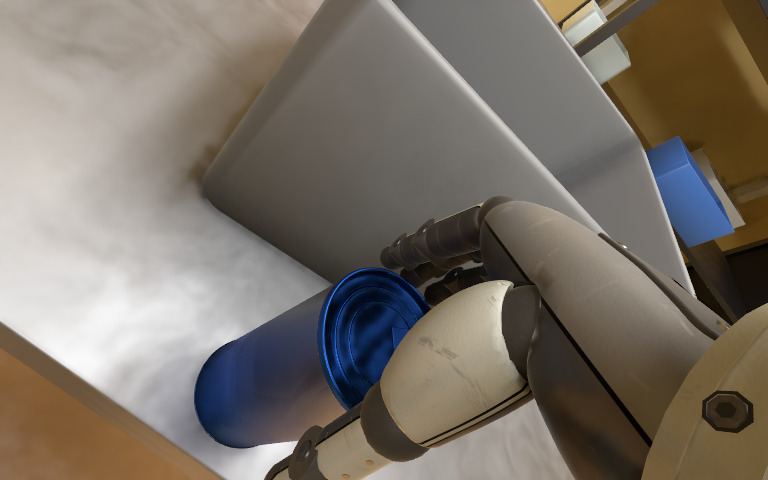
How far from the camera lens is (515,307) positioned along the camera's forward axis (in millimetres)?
75

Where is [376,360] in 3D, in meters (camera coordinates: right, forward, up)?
(-0.003, 0.149, -0.045)

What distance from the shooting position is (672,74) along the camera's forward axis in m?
2.531

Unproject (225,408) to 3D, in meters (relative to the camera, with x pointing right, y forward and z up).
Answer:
(-0.076, 0.190, -0.080)

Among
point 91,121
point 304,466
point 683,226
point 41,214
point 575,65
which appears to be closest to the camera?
point 304,466

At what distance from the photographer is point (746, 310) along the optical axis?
255.9cm

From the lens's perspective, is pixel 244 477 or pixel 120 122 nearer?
pixel 244 477

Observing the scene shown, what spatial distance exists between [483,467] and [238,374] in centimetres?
25.5

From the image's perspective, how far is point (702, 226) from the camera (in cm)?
197.6

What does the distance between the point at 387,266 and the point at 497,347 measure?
11.1 centimetres

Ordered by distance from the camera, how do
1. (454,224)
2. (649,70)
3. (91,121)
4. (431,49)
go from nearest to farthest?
(454,224) → (431,49) → (91,121) → (649,70)

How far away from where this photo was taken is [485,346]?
7.3 centimetres

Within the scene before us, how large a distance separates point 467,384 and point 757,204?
3792 millimetres

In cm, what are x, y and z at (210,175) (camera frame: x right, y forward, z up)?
(-11.1, 25.5, 4.1)

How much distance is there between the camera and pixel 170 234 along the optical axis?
0.802ft

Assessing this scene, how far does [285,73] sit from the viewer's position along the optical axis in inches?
7.45

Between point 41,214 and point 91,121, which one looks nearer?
point 41,214

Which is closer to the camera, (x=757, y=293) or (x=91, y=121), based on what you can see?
(x=91, y=121)

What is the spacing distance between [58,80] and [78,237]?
10.2 cm

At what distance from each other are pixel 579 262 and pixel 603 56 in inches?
98.45

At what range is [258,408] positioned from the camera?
16.9 centimetres

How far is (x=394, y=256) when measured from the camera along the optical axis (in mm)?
170

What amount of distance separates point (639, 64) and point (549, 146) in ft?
9.023
